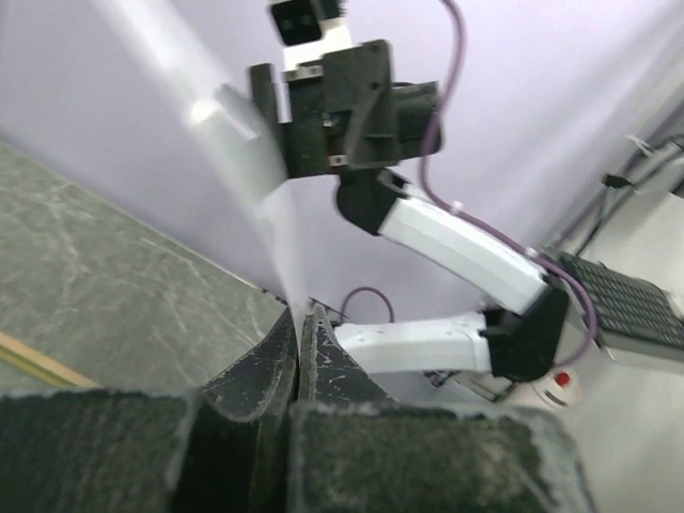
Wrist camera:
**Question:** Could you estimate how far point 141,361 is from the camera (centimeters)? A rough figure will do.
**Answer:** 62 cm

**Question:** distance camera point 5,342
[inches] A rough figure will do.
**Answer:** 20 in

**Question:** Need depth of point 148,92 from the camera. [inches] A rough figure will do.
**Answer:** 32 in

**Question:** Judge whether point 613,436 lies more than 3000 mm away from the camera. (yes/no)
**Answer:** no

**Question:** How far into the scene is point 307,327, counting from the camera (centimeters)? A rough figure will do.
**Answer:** 12 cm

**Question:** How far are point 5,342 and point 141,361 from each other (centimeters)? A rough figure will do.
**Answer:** 16 cm

